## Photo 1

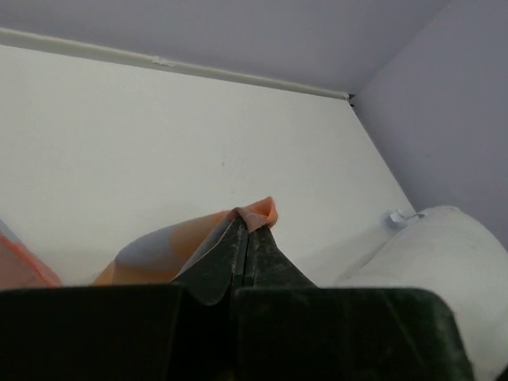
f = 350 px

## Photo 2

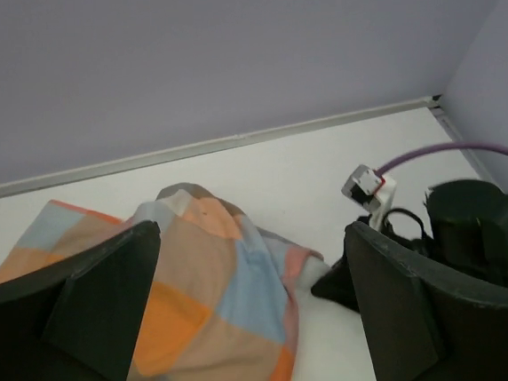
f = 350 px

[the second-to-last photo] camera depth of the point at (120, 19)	53.3cm
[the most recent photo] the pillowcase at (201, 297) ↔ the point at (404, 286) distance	35.2cm
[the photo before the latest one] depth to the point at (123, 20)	53.6cm
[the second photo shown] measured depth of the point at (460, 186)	29.5cm
